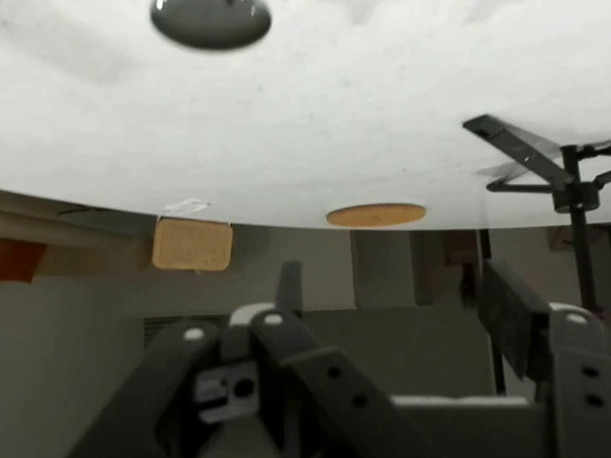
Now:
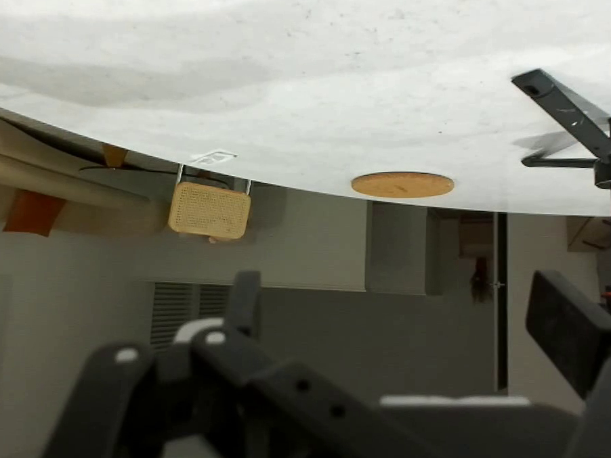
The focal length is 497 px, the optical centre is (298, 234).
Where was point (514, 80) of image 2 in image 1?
[465, 125]
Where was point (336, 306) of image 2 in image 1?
[328, 325]
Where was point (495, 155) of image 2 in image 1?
[460, 184]
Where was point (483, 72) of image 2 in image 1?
[435, 120]
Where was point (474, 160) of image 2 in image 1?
[441, 189]
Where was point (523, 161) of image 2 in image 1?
[488, 187]
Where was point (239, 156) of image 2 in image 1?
[213, 204]
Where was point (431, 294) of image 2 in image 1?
[422, 304]
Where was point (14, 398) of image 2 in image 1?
[7, 453]
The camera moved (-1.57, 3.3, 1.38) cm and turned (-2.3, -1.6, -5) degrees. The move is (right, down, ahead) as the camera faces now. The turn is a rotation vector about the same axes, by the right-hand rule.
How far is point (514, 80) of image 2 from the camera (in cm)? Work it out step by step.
Same point in image 1: (465, 125)
Lens distortion: small
Without the rotation = (465, 125) rotated by (2.3, 1.6, 5) degrees = (492, 119)
Shift in y = 119 - 80 = 39 px
Pixels from centre = 119 - 234 = -115 px
Depth = (focal length * move down - pixels from centre * move ahead) / shift = (497 * 3.3 - (-115) * 1.38) / 39 = (1640.1 - (-158.7)) / 39 = 1798.8 / 39 = 46.1 cm
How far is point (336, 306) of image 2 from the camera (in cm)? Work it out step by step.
Same point in image 1: (328, 325)
Lens distortion: small
Without the rotation = (328, 325) rotated by (2.3, 1.6, 5) degrees = (335, 308)
Shift in y = 308 - 306 = 2 px, too small to triangulate
Depth by eye ≈ 689.8 cm
